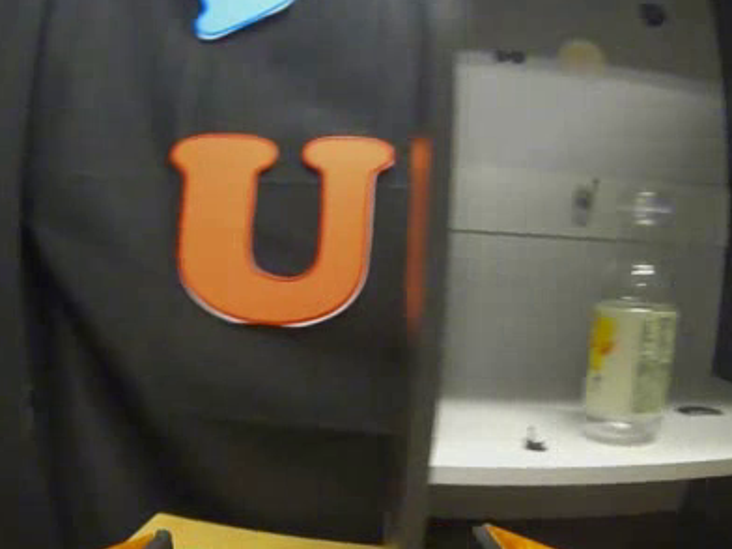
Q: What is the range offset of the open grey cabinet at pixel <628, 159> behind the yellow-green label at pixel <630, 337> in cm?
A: 19.9 cm
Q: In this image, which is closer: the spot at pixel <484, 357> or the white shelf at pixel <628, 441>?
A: The white shelf at pixel <628, 441>
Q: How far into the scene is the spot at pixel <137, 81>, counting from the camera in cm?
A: 78.7 cm
